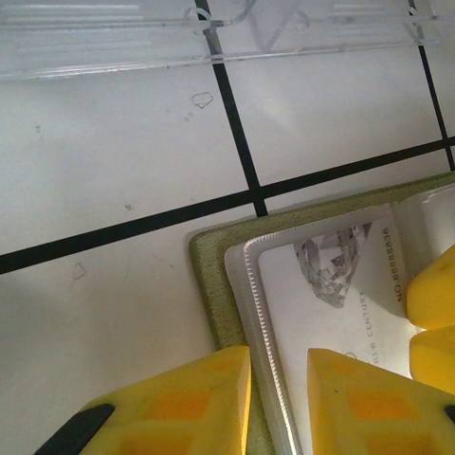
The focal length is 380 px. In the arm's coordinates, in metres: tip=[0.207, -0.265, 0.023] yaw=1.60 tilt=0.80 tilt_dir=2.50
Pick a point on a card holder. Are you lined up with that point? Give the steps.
Card holder: pixel (208, 275)
Spot straight below the gripper: (266, 362)
Gap right in the image ≈ -0.014 m
Gap up in the image ≈ 0.022 m
Image right, in the arm's axes = (cos(yaw), sin(yaw)) = (cos(1.60), sin(1.60)) = (-0.029, 1.000)
Image up, in the arm's axes = (-sin(yaw), cos(yaw)) = (-1.000, -0.029)
Move = gap right × image right + gap up × image up = -0.014 × (-0.029, 1.000) + 0.022 × (-1.000, -0.029) = (-0.022, -0.015) m
Goal = tip + move = (0.207, -0.265) + (-0.022, -0.015) = (0.185, -0.280) m
Distance to move = √((-0.022)² + (-0.015)²) = 0.027 m
Lined up (within 0.02 m)? 0.027 ≥ 0.02, so no
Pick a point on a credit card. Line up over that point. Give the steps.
Credit card: pixel (336, 303)
Spot straight below the gripper: (266, 362)
Gap right in the image ≈ 0.021 m
Gap up in the image ≈ 0.014 m
Image right, in the arm's axes = (cos(yaw), sin(yaw)) = (cos(1.60), sin(1.60)) = (-0.029, 1.000)
Image up, in the arm's axes = (-sin(yaw), cos(yaw)) = (-1.000, -0.029)
Move = gap right × image right + gap up × image up = 0.021 × (-0.029, 1.000) + 0.014 × (-1.000, -0.029) = (-0.015, 0.021) m
Goal = tip + move = (0.207, -0.265) + (-0.015, 0.021) = (0.192, -0.244) m
Distance to move = √((-0.015)² + 0.021²) = 0.026 m
Lined up before the move (within 0.02 m)? 0.026 ≥ 0.02, so no
